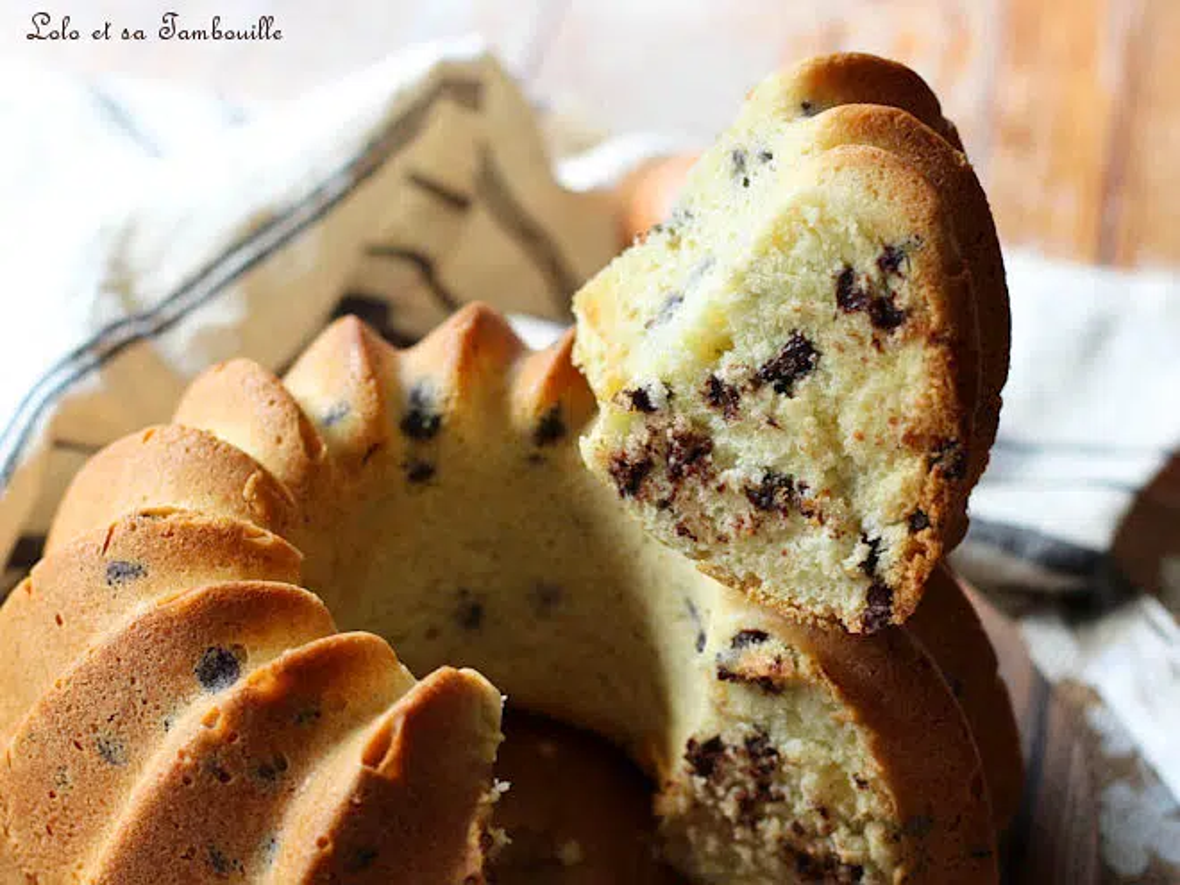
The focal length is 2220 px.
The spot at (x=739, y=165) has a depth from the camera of 15.0 inches.
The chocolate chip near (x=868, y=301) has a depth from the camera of 13.8 inches.
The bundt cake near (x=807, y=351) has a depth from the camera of 14.0 inches.
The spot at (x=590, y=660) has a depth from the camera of 17.4 inches.
